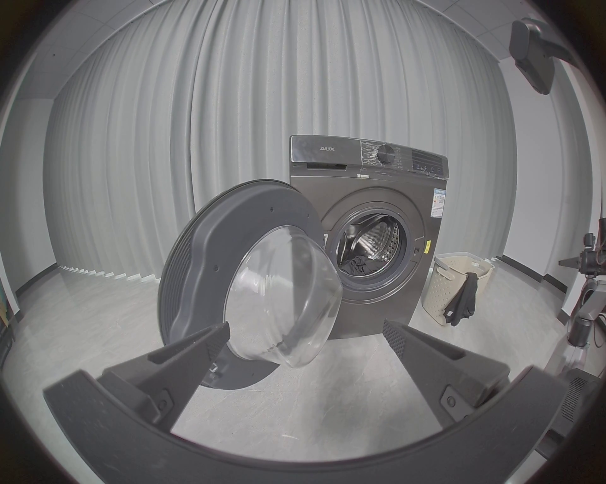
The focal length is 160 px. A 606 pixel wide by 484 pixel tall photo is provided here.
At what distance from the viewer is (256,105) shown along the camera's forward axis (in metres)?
0.795

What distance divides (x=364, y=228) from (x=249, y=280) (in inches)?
29.20

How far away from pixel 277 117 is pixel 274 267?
0.987 m

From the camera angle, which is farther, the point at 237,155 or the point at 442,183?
the point at 237,155

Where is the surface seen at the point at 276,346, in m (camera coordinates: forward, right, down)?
(0.223, -0.041, 0.163)

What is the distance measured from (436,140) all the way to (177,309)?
1631 millimetres

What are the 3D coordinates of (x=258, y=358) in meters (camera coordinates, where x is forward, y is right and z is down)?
(0.252, -0.080, 0.214)

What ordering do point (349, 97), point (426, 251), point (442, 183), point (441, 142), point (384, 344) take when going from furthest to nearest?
point (441, 142)
point (349, 97)
point (384, 344)
point (426, 251)
point (442, 183)

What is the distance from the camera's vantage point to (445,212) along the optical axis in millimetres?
1118

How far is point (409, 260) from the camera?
592mm

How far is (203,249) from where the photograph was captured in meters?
0.181

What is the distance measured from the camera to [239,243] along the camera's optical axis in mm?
223

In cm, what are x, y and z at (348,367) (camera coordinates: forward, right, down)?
(57.4, 19.3, 54.0)

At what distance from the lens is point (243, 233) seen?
0.228 m

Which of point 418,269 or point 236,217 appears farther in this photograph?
point 418,269

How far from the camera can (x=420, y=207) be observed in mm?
517

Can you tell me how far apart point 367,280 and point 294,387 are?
1.750ft

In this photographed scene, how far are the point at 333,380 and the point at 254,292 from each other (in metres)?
0.594

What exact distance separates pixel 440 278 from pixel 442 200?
48.3 cm

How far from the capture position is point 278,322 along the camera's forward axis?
0.777 ft

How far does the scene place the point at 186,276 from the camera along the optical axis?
177 mm

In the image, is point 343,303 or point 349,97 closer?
point 343,303

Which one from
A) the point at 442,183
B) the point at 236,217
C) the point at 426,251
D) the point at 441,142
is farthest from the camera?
the point at 441,142
